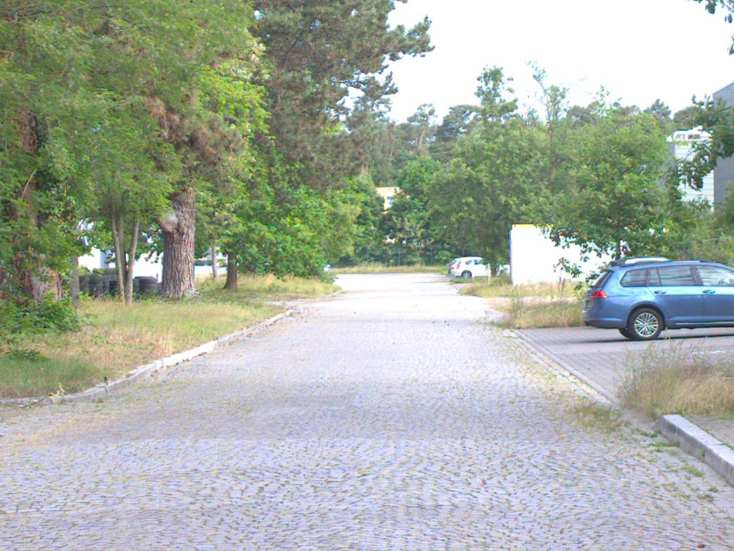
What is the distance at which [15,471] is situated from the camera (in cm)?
1703

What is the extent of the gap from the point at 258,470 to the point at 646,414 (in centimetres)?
794

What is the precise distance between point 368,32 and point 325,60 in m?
1.35

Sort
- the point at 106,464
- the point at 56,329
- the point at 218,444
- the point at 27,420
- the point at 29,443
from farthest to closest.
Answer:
the point at 56,329 → the point at 27,420 → the point at 29,443 → the point at 218,444 → the point at 106,464

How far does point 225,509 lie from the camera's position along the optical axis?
14.0m

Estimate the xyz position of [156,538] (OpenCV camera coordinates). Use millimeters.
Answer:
(-1173, 1450, 12650)

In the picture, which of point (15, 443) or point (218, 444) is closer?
point (218, 444)

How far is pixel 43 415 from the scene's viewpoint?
24.4m

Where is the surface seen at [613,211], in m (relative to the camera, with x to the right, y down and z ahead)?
(5.86, -1.51, 54.04)

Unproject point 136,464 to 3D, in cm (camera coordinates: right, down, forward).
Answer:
(-175, 142, 1718)

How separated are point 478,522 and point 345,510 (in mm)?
964

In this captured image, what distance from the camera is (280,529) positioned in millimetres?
12846

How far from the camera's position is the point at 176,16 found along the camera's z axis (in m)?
24.8

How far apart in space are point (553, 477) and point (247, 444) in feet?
11.5

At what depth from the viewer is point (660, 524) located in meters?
13.6

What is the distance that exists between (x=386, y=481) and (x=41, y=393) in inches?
432

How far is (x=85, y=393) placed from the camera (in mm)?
26532

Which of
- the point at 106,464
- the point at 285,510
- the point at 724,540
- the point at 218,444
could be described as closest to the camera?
the point at 724,540

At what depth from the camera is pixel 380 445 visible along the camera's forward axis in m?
18.5

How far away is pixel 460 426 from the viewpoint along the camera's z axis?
67.9 ft

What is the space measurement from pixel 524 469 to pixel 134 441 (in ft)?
13.5

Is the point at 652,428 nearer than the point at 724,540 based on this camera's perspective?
No
